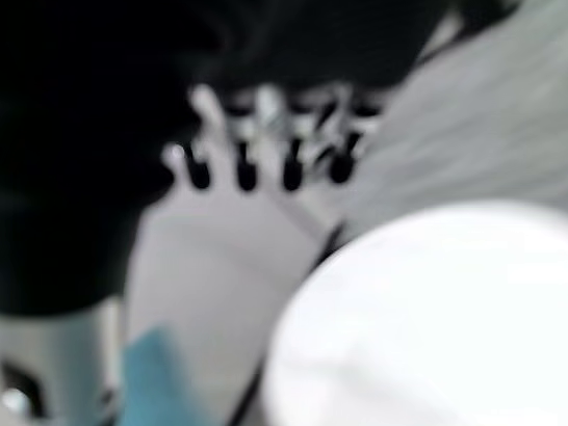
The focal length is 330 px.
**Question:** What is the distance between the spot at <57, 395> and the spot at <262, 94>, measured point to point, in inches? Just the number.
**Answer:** 4.1

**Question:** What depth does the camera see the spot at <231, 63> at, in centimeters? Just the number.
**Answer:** 6.7

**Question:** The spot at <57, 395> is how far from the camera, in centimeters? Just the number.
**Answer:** 6.1

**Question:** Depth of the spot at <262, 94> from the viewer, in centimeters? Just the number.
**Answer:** 11.8

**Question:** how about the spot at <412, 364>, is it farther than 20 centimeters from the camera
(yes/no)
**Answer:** yes

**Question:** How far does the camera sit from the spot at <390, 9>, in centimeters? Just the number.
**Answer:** 7.0

